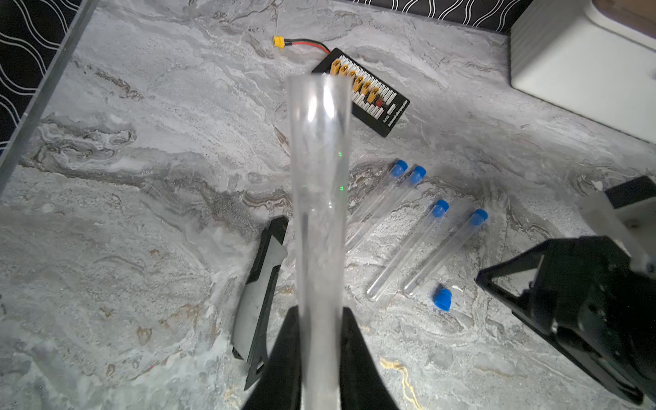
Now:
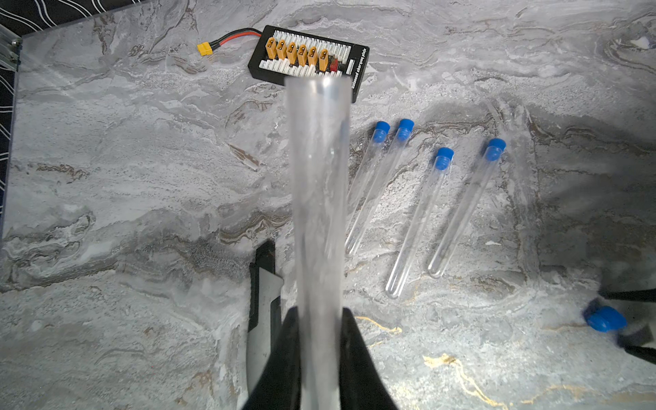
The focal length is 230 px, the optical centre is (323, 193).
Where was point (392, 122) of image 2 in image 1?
[409, 164]
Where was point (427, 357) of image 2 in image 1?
[383, 358]
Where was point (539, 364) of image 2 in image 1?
[465, 393]
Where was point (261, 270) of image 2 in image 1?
[273, 237]
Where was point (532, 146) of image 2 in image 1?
[505, 226]
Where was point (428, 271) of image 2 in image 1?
[403, 290]
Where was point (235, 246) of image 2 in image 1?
[253, 210]
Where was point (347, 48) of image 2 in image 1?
[393, 94]
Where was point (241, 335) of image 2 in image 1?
[235, 285]
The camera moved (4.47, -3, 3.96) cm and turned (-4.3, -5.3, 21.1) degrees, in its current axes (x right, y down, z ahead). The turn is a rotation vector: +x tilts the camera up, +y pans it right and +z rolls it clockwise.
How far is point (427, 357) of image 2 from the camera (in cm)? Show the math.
In image 1: (383, 358)
Lens distortion: small, but non-square pixels can throw off triangulation
Depth ≈ 21.0 cm
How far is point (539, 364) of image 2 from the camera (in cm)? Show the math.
In image 1: (465, 393)
Lens distortion: small, but non-square pixels can throw off triangulation
Depth ≈ 20.4 cm
